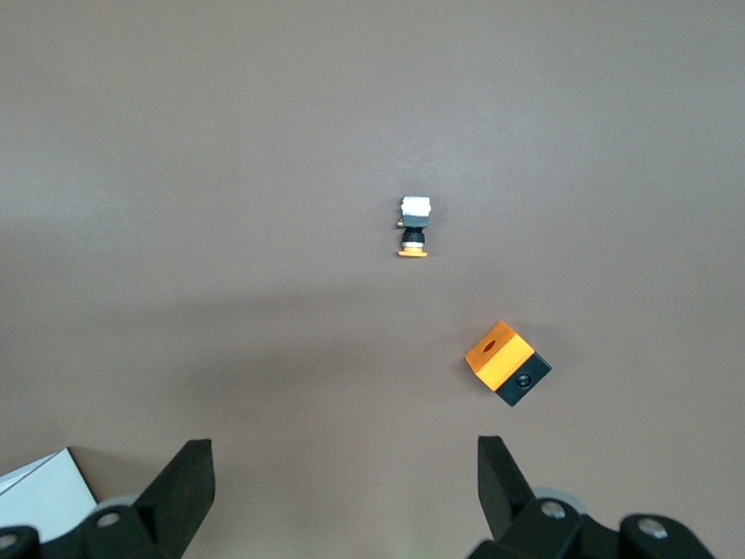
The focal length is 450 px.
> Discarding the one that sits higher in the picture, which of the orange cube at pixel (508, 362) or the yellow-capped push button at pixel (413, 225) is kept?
the orange cube
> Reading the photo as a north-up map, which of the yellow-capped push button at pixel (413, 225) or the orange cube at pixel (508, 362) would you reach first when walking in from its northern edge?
the yellow-capped push button
